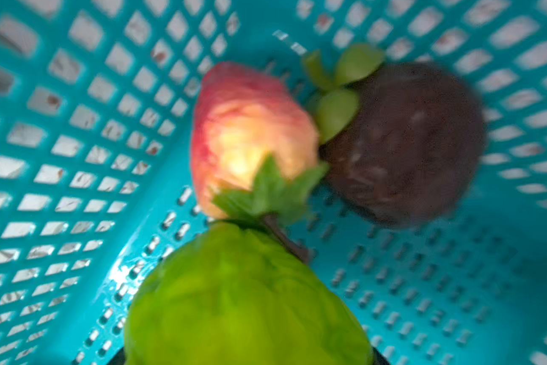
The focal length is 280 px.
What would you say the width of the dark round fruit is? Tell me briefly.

Around 0.046 m, I'd say.

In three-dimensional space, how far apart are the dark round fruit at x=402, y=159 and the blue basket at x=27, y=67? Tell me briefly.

Around 0.112 m.

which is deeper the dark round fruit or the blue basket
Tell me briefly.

The dark round fruit is farther.

